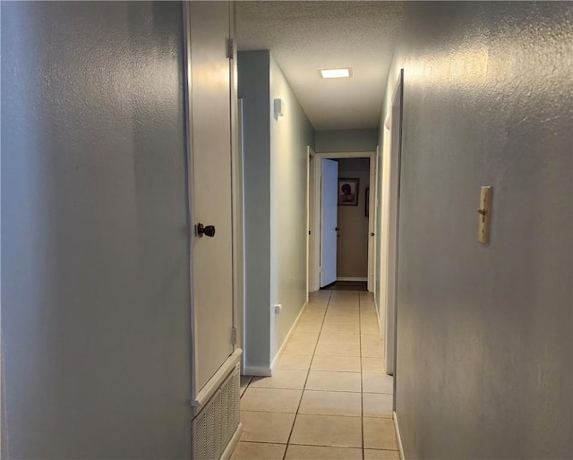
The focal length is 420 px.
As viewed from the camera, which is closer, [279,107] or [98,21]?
[98,21]

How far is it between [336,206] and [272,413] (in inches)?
173

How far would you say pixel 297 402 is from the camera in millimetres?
2711

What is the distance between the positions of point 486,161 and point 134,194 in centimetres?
94

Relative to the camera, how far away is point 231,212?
6.98 ft

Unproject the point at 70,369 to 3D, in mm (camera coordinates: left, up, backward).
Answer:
(497, -320, -970)

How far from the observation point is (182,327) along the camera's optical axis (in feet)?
5.14

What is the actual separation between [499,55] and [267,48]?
2.33 m

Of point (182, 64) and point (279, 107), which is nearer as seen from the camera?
point (182, 64)

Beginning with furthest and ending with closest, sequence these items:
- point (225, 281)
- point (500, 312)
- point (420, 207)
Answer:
point (225, 281)
point (420, 207)
point (500, 312)

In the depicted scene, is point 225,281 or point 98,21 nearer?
point 98,21

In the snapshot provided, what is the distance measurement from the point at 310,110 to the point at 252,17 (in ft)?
7.73

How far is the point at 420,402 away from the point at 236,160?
1.44 metres

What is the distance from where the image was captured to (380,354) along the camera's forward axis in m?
3.53

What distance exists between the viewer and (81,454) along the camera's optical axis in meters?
1.02

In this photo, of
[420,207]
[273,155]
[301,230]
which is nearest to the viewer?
[420,207]

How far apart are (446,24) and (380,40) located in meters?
1.58

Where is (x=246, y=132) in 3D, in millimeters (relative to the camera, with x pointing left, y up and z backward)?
(284, 698, -3004)

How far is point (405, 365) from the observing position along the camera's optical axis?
2.03 meters

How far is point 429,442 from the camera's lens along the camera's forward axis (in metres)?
1.43

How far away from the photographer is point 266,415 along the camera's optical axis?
8.38ft

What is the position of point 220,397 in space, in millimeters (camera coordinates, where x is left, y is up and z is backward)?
(310, -790, -1985)

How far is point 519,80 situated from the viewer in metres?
0.73
